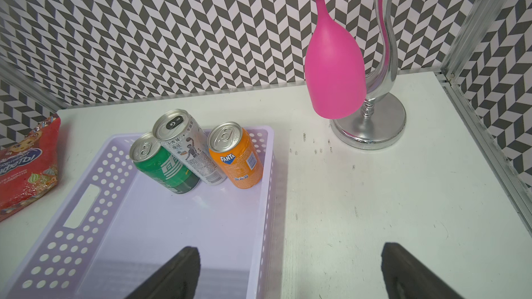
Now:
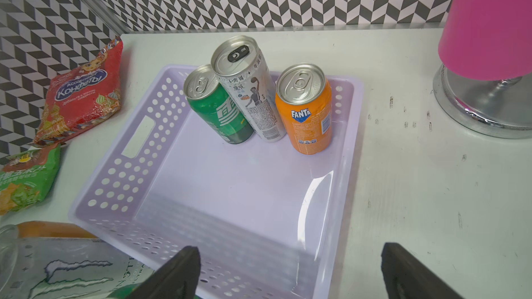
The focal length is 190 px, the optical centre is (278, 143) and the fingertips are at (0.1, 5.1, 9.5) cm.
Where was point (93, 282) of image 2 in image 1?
out of view
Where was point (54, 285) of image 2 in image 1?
out of view
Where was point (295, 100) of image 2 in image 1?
[222, 149]
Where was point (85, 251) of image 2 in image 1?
out of view
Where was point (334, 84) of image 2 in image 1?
[255, 132]
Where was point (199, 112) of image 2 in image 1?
[146, 171]
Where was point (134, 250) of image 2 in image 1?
out of view
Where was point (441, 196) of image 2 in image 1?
[343, 198]
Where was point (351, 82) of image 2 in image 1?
[265, 129]
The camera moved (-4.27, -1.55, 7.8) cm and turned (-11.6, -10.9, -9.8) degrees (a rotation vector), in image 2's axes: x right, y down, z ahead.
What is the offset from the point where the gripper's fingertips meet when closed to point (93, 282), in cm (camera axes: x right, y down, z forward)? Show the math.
Match in image 1: out of view, so can't triangulate
Depth ≈ 20.0 cm
Right of the camera ≈ -19.7 cm
Down from the camera ≈ 13.7 cm
From the fingertips = (right, down, depth) − fingertips = (-19.7, 13.7, 20.0) − (0.1, 5.1, 9.5) = (-19.8, 8.6, 10.5) cm
Would closing now pinch that exact spot? no
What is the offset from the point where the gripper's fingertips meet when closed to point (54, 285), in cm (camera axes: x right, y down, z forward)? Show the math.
Match in image 1: out of view, so can't triangulate
Depth ≈ 17.2 cm
Right of the camera ≈ -20.4 cm
Down from the camera ≈ 11.9 cm
From the fingertips = (right, down, depth) − fingertips = (-20.4, 11.9, 17.2) − (0.1, 5.1, 9.5) = (-20.5, 6.8, 7.7) cm
Would closing now pinch that exact spot? no
